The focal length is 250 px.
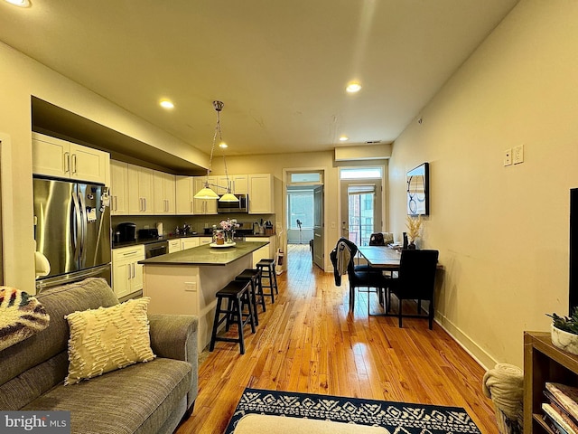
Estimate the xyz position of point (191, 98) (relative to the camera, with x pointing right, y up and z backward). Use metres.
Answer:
(-1.21, 1.48, -3.14)

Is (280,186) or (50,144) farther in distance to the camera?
(280,186)

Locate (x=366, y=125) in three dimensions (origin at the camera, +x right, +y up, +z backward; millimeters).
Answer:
(1291, 1533, -4215)

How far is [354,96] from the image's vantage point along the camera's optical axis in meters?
3.16

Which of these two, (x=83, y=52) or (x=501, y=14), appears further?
(x=83, y=52)

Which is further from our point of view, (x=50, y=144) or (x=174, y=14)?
(x=50, y=144)

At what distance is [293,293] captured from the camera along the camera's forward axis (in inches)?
172

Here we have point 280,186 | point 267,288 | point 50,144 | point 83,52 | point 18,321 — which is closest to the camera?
point 18,321

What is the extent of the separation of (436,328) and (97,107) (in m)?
4.78

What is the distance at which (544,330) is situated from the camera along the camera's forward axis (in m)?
1.61

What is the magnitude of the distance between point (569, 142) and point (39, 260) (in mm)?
4238

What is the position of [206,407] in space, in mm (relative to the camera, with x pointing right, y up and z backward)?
(-584, -1343, -1780)

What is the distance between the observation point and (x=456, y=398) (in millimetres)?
1840

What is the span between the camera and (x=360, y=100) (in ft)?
10.8

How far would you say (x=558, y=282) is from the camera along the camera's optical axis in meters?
1.52

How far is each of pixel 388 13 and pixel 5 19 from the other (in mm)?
2847

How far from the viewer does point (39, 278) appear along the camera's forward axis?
2.54 meters

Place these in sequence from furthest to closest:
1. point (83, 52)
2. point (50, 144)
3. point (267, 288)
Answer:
1. point (267, 288)
2. point (50, 144)
3. point (83, 52)

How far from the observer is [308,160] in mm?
5906

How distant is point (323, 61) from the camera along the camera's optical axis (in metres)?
2.43

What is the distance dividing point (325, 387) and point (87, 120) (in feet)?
12.2

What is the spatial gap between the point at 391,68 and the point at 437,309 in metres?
2.84

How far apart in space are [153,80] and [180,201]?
11.0ft
